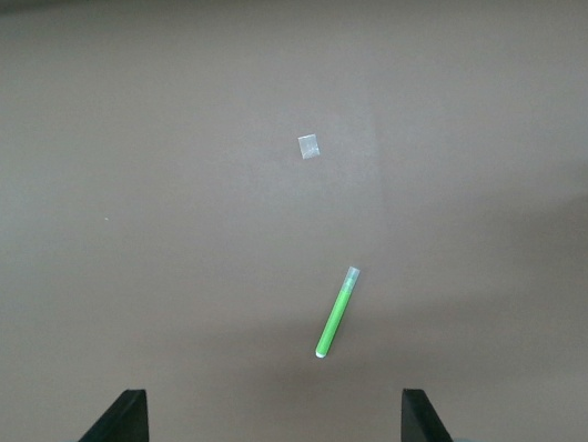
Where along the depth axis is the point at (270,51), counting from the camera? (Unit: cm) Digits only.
59.1
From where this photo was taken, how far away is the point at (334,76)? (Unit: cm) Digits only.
58.5
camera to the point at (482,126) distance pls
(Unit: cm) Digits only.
57.0
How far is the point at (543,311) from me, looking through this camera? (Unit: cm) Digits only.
56.4
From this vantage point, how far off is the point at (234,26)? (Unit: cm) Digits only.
59.4
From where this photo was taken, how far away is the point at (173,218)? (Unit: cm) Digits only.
60.2
